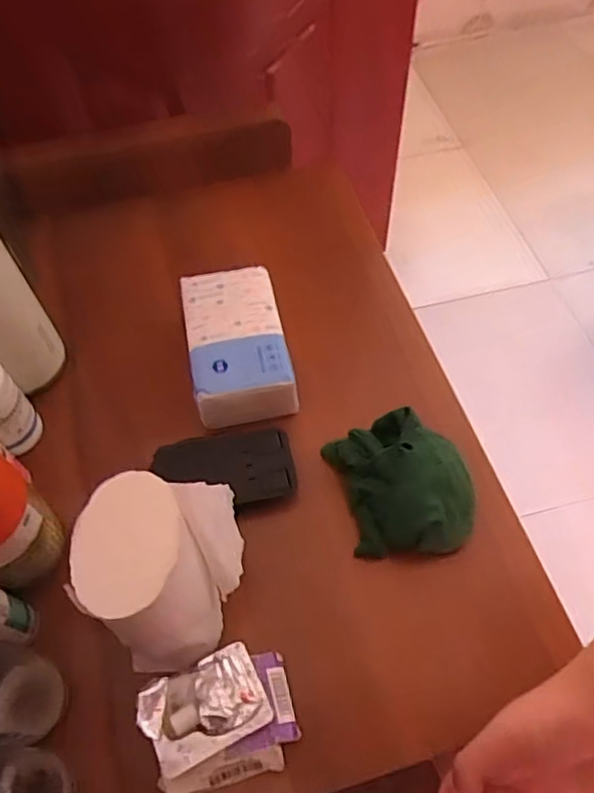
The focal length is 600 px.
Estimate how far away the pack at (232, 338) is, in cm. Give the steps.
Endpoints: (222, 271), (251, 422)
Physical size: about 14.8 cm
Size in pixels = sqrt((251 - 222)^2 + (422 - 271)^2) = 154 px
Depth = focal length * physical size / size in pixels = 600 * 14.8 / 154 = 57.7 cm
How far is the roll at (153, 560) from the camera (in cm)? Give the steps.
Endpoints: (150, 473), (150, 674)
Physical size: about 14.1 cm
Size in pixels = 674 - 473 = 201 px
Depth = focal length * physical size / size in pixels = 600 * 14.1 / 201 = 42.1 cm
